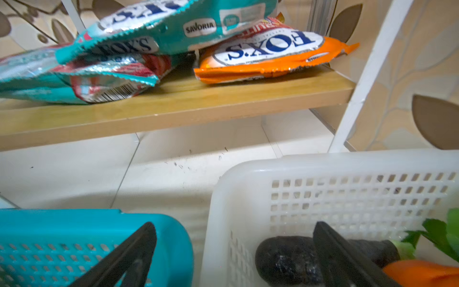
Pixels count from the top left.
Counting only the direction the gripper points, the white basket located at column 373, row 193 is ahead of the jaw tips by 5.1 cm.
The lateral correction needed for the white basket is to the right.
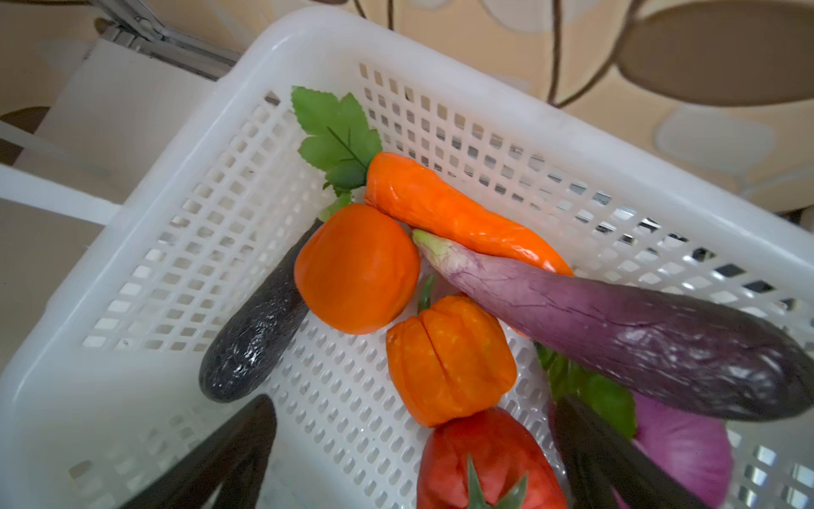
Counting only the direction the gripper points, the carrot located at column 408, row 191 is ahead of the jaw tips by 10.1 cm.
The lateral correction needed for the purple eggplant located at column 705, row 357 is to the right.
